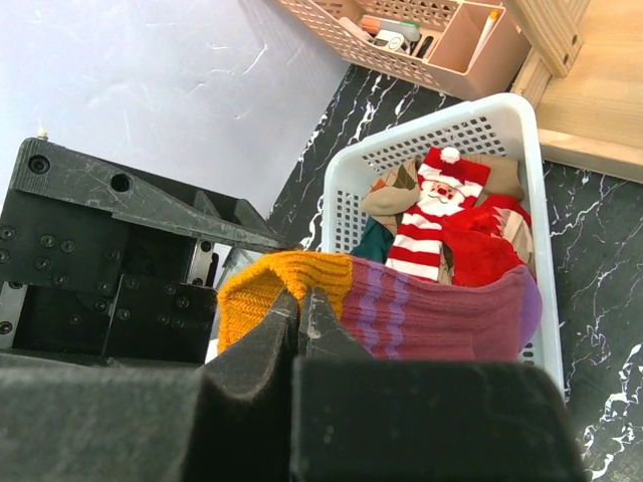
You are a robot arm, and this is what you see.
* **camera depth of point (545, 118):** 51 centimeters
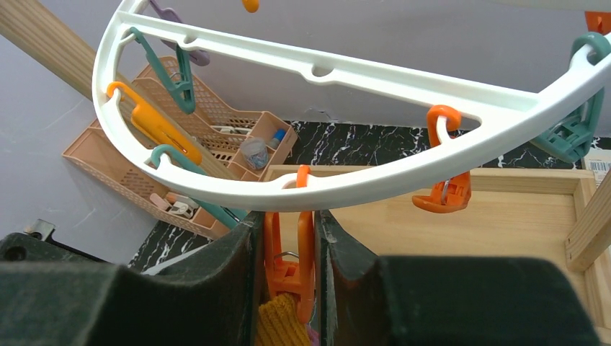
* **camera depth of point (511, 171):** 49 centimeters
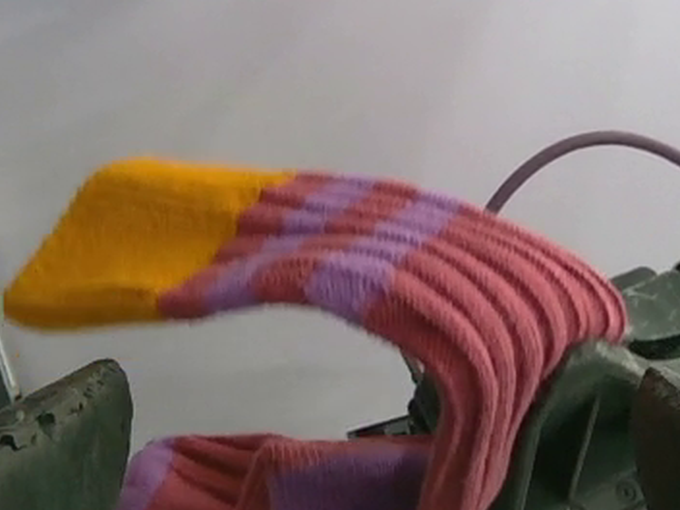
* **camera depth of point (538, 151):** 83 centimeters
